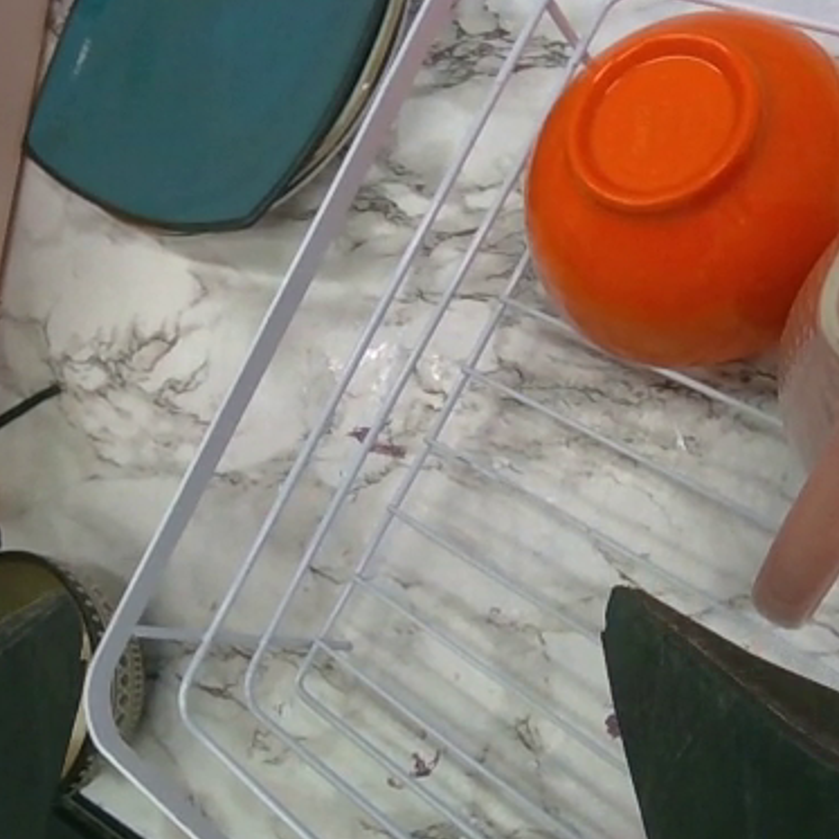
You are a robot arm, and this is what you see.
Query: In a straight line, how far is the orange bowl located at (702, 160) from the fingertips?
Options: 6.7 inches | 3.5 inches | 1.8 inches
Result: 6.7 inches
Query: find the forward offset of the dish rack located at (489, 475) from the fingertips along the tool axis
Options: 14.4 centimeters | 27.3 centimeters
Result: 14.4 centimeters
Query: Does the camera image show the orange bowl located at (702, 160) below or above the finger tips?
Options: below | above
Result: above
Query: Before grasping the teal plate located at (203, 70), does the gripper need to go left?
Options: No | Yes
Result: Yes
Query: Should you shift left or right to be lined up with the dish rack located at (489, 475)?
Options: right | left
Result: right
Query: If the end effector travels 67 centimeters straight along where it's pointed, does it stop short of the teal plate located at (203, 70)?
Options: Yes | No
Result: No
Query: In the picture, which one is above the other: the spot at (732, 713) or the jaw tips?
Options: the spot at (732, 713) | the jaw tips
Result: the jaw tips
